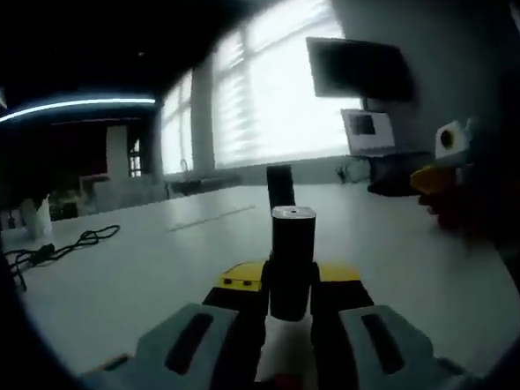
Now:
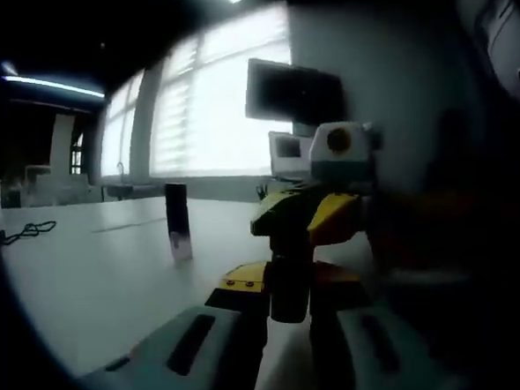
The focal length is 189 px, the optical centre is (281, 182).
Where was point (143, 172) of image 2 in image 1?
[208, 166]
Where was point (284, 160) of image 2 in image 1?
[360, 137]
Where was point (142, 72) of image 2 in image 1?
[190, 72]
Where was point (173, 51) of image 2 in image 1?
[218, 46]
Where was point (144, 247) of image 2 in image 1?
[233, 242]
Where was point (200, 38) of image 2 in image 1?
[243, 29]
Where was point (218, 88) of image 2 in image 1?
[275, 74]
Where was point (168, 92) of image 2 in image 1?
[223, 85]
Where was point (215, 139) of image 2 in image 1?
[282, 124]
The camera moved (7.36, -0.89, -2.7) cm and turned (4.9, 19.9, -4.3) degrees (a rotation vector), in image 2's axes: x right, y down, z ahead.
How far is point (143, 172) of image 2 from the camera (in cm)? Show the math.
In image 1: (208, 166)
Lens distortion: too large to triangulate
Estimated depth ≈ 190.9 cm
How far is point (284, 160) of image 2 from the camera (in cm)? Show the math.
In image 1: (360, 137)
Lens distortion: too large to triangulate
Estimated depth ≈ 103.3 cm
